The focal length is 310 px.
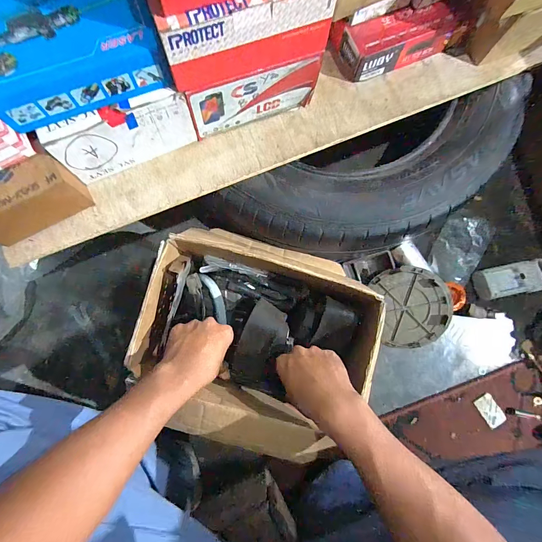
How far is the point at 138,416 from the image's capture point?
0.303m

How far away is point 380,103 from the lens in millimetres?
476

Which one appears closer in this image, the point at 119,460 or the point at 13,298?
the point at 119,460

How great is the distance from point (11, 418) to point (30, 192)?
9.63 inches

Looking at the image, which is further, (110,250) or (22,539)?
(110,250)

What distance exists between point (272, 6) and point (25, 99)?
0.864 ft

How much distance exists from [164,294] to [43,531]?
296mm

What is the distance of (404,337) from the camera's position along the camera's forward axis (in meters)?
0.628

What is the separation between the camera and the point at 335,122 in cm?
46.9

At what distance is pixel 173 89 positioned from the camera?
1.162 feet

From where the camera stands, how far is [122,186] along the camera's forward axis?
438 mm

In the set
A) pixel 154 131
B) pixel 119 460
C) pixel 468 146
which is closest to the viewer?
pixel 119 460

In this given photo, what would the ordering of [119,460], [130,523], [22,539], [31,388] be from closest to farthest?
[22,539]
[119,460]
[130,523]
[31,388]

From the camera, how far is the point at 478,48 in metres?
0.478

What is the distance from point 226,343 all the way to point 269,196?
222 millimetres

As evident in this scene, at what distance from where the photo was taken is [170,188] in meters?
0.439

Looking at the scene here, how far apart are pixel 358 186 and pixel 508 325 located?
47.6 centimetres

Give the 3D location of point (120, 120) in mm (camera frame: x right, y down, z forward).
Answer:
(-176, -176, 360)

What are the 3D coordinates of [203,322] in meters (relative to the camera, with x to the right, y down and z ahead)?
(-0.094, 0.073, 0.424)

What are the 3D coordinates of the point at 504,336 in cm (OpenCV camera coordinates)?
(48.8, 13.7, 66.2)

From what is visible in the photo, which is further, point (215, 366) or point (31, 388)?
point (31, 388)

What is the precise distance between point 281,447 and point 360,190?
15.43 inches

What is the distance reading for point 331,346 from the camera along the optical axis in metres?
0.439
